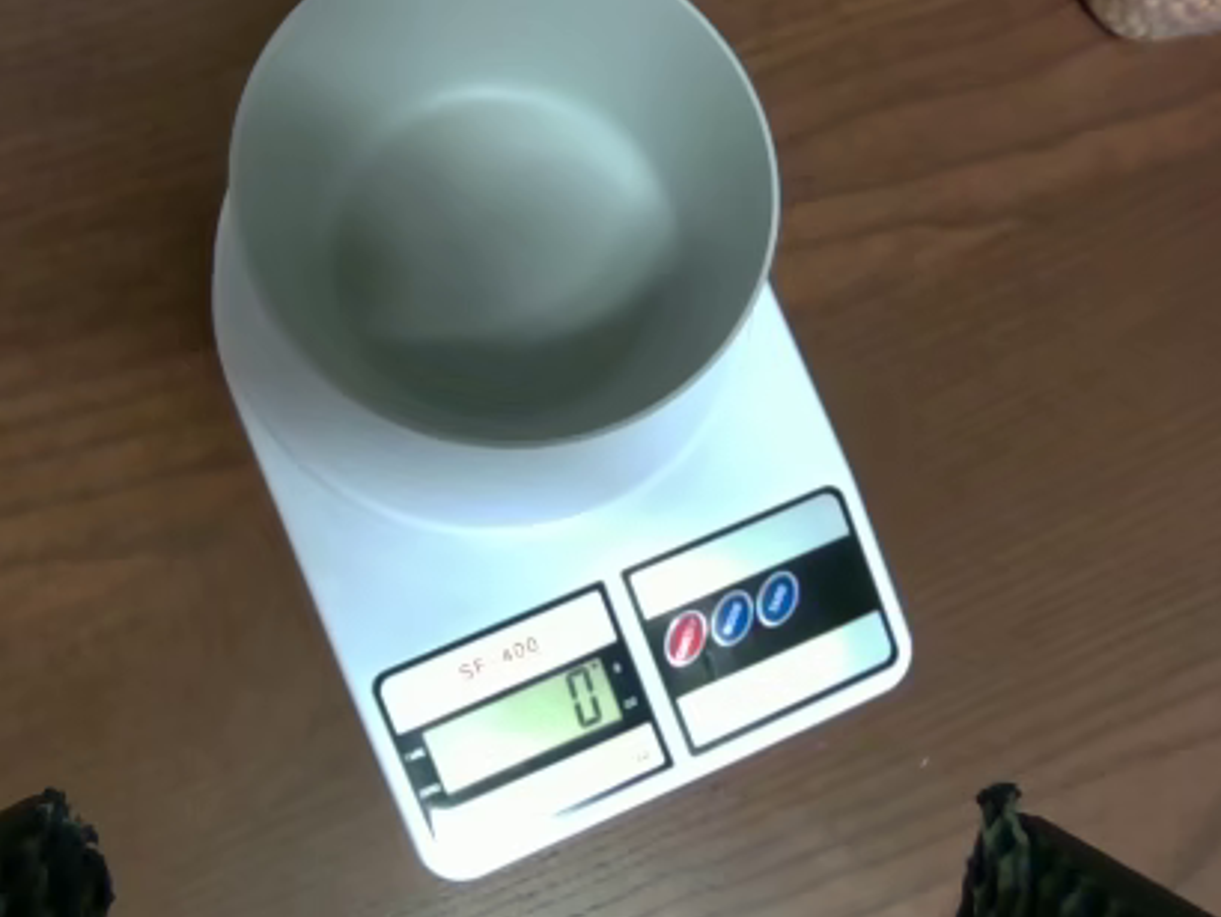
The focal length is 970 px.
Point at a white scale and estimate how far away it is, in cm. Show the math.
Pixel: (609, 596)
Edge pixels: (305, 570), (806, 370)
Apparent span = √((806 − 305)² + (570 − 370)²) = 539 px
Real span ≈ 15.0 cm
Distance = focal length × real span / apparent span = 970 × 15.0 / 539 = 27.0 cm
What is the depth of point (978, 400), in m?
0.31
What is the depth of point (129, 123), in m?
0.29
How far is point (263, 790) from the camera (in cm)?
27.0
